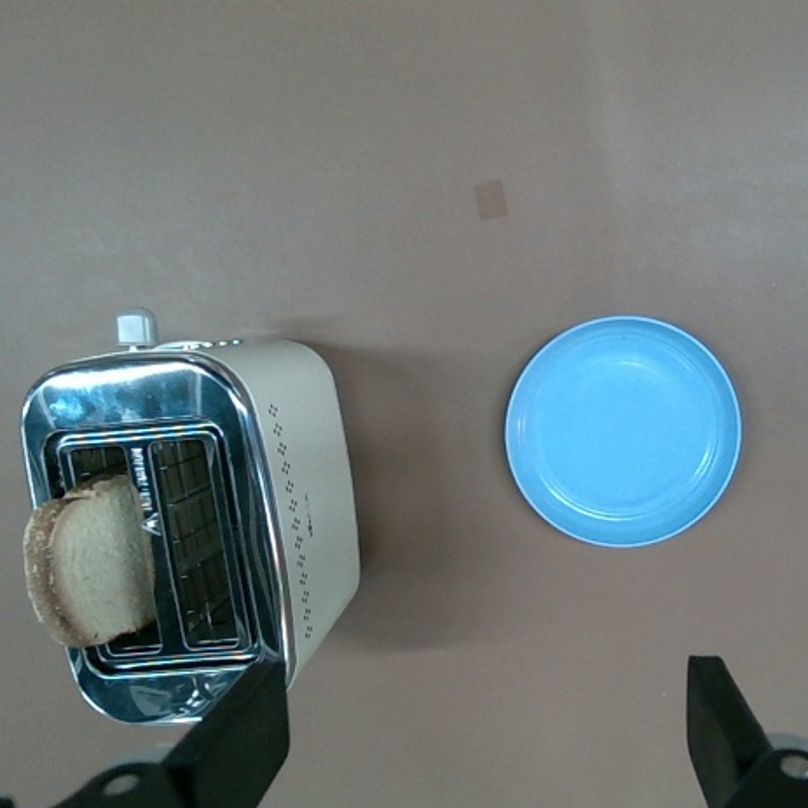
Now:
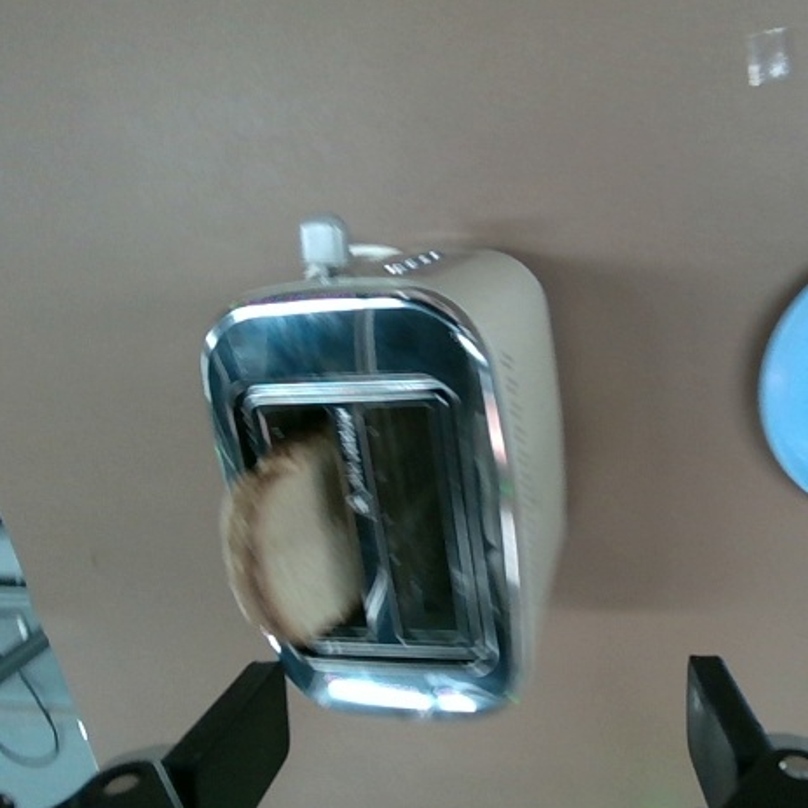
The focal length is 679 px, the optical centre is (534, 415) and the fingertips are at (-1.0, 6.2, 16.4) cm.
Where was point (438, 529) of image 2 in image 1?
[217, 545]
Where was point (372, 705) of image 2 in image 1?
[160, 713]
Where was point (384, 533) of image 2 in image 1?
[173, 550]
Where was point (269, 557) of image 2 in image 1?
[65, 566]
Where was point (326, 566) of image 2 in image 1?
[121, 581]
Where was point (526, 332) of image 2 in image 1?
[312, 401]
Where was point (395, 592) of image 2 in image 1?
[184, 604]
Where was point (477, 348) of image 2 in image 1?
[243, 396]
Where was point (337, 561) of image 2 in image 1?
[132, 579]
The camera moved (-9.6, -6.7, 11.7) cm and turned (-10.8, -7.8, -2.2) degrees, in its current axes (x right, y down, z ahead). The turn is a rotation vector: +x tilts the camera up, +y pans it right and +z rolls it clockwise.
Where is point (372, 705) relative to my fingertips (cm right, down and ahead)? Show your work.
In image 1: (160, 713)
Lens distortion: small
Without the rotation = (160, 713) rotated by (10.8, 7.8, 2.2) degrees = (283, 547)
Shift in y = 547 - 705 = -158 px
Pixels from centre = 547 - 415 = 132 px
Depth = (focal length * move down - pixels from centre * move ahead) / shift = (679 * (-6.7) - 132 * 11.7) / (-158) = (-4549.3 - 1544.4) / (-158) = -6093.7 / (-158) = 38.6 cm
Right of the camera ~ -9.3 cm
Down from the camera ~ 16.6 cm
Offset = (right, down, depth) - fingertips = (-9.3, 16.6, 38.6) - (-1.0, 6.2, 16.4) = (-8.3, 10.4, 22.2) cm
Between the fingers? no
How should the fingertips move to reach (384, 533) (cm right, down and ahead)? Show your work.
In image 1: (173, 550)
Lens distortion: small
Without the rotation = (173, 550) rotated by (10.8, 7.8, 2.2) degrees = (287, 405)
Shift in y = 405 - 533 = -128 px
Pixels from centre = 405 - 415 = -10 px
Depth = (focal length * move down - pixels from centre * move ahead) / shift = (679 * (-6.7) - (-10) * 11.7) / (-128) = (-4549.3 - (-117)) / (-128) = -4432.3 / (-128) = 34.6 cm
Right of the camera = (x - centre x) * depth / focal length = (384 - 534) * 34.6 / 679 = -7.6 cm
Down from the camera = (y - centre y) * depth / focal length = (533 - 415) * 34.6 / 679 = 6.0 cm
Offset = (right, down, depth) - fingertips = (-7.6, 6.0, 34.6) - (-1.0, 6.2, 16.4) = (-6.6, -0.2, 18.2) cm
Between the fingers? no
